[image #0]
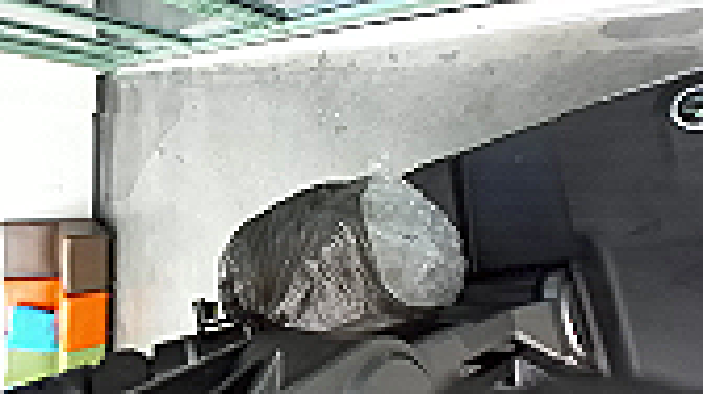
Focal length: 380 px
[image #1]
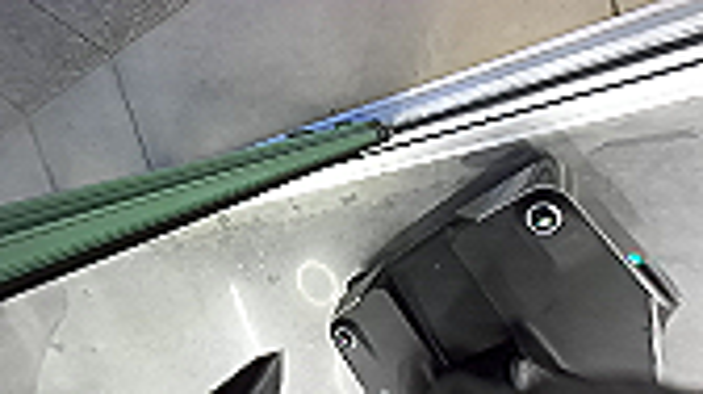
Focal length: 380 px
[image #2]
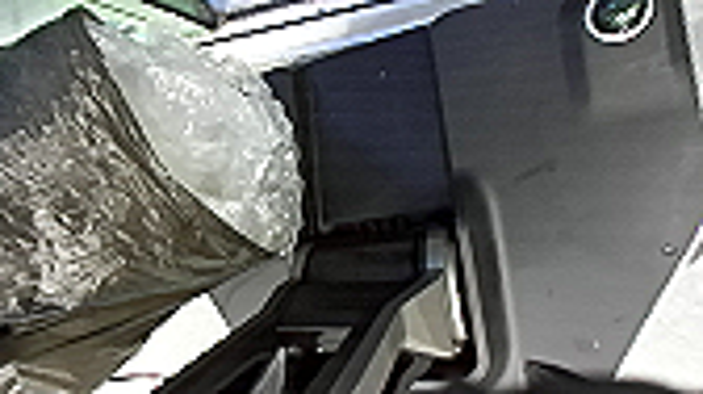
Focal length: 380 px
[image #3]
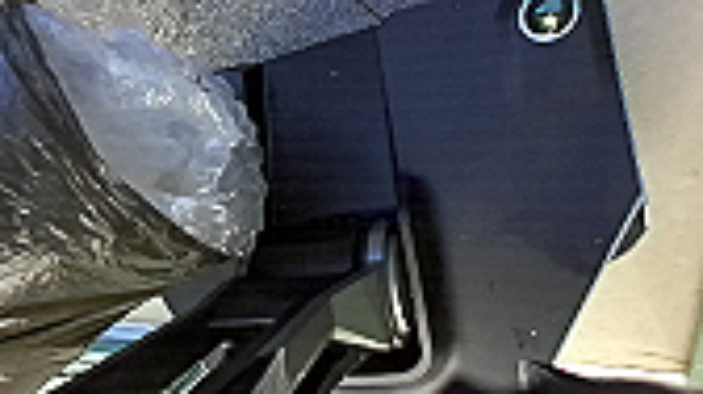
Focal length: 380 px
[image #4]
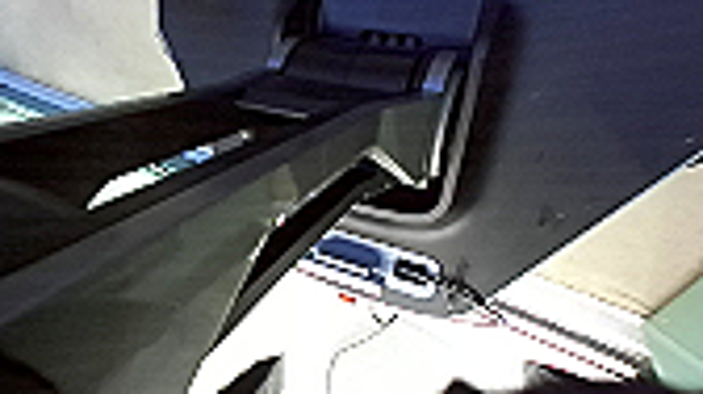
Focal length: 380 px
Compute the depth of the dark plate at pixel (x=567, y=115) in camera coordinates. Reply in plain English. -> Somewhere near 34.1 cm.
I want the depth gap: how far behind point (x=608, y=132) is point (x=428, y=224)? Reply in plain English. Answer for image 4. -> Approximately 8.6 cm.
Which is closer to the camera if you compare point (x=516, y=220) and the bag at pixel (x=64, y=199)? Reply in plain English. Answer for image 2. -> It's the bag at pixel (x=64, y=199).
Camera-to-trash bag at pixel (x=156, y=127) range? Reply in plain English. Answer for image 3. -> It's 28.1 cm away.
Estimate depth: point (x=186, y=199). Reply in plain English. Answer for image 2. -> It's roughly 25.0 cm from the lens.
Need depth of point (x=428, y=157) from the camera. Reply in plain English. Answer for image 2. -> 44.5 cm or so.
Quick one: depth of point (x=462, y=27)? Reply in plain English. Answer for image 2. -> The camera is 40.0 cm from point (x=462, y=27).
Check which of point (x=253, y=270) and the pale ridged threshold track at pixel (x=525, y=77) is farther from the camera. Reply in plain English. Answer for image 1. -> It would be point (x=253, y=270).
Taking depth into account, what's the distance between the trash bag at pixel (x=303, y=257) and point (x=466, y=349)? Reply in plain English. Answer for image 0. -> I get 23.0 cm.
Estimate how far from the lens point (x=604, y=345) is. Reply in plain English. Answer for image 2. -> Somewhere near 37.1 cm.
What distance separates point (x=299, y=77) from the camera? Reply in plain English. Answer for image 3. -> It's 51.4 cm away.
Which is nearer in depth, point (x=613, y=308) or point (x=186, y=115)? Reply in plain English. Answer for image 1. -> It's point (x=613, y=308).
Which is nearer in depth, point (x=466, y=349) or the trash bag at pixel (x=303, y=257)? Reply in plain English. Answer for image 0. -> Should be point (x=466, y=349).
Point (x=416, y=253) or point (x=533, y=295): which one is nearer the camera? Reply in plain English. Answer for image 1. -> The nearer one is point (x=533, y=295).
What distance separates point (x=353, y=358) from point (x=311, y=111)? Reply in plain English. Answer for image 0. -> I get 128.7 cm.
